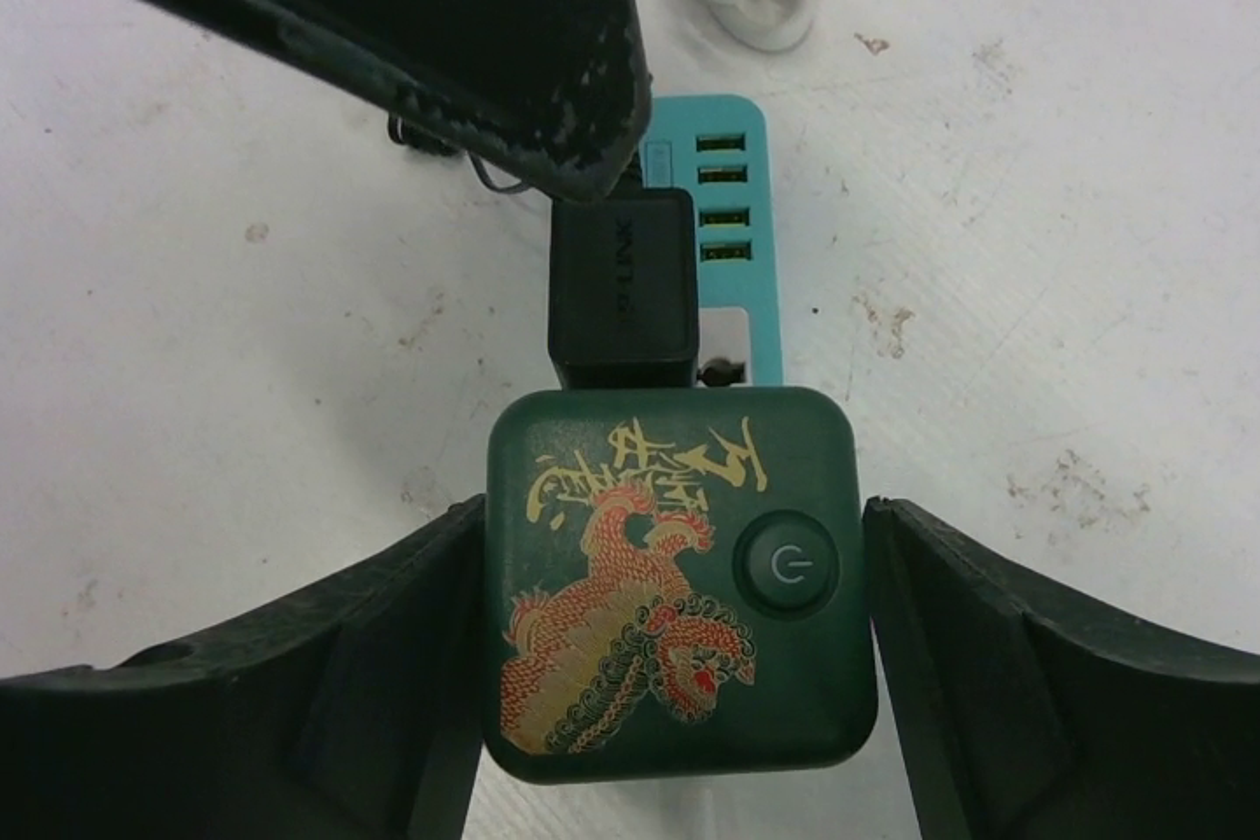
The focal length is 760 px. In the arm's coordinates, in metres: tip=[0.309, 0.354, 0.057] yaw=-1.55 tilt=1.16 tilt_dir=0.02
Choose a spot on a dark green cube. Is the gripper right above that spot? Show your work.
Dark green cube: pixel (681, 657)
Going straight down, the gripper lands at: (689, 511)
Error right in the image ≈ -0.001 m
Error up in the image ≈ -0.027 m
Image right, in the arm's axes = (cos(yaw), sin(yaw)) = (cos(-1.55), sin(-1.55)) = (0.021, -1.000)
Image up, in the arm's axes = (-sin(yaw), cos(yaw)) = (1.000, 0.021)
Move = error right · image right + error up · image up = -0.001 · (0.021, -1.000) + (-0.027) · (1.000, 0.021) = (-0.027, 0.000) m
New position = tip + move = (0.309, 0.354) + (-0.027, 0.000) = (0.282, 0.354) m
Distance to move = √((-0.027)² + 0.000²) = 0.027 m
Lined up (within 0.02 m)? 0.027 ≥ 0.02, so no
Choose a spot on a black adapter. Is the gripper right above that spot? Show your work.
Black adapter: pixel (625, 287)
Going straight down, the gripper lands at: (689, 511)
Error right in the image ≈ -0.010 m
Error up in the image ≈ 0.034 m
Image right, in the arm's axes = (cos(yaw), sin(yaw)) = (cos(-1.55), sin(-1.55)) = (0.021, -1.000)
Image up, in the arm's axes = (-sin(yaw), cos(yaw)) = (1.000, 0.021)
Move = error right · image right + error up · image up = -0.010 · (0.021, -1.000) + 0.034 · (1.000, 0.021) = (0.034, 0.011) m
New position = tip + move = (0.309, 0.354) + (0.034, 0.011) = (0.343, 0.365) m
Distance to move = √(0.034² + 0.011²) = 0.036 m
Lined up (within 0.02 m)? 0.036 ≥ 0.02, so no
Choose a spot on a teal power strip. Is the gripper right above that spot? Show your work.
Teal power strip: pixel (702, 153)
Going straight down, the gripper lands at: (689, 511)
Error right in the image ≈ 0.002 m
Error up in the image ≈ 0.096 m
Image right, in the arm's axes = (cos(yaw), sin(yaw)) = (cos(-1.55), sin(-1.55)) = (0.021, -1.000)
Image up, in the arm's axes = (-sin(yaw), cos(yaw)) = (1.000, 0.021)
Move = error right · image right + error up · image up = 0.002 · (0.021, -1.000) + 0.096 · (1.000, 0.021) = (0.096, 0.000) m
New position = tip + move = (0.309, 0.354) + (0.096, 0.000) = (0.405, 0.354) m
Distance to move = √(0.096² + 0.000²) = 0.096 m
Lined up (within 0.02 m)? 0.096 ≥ 0.02, so no
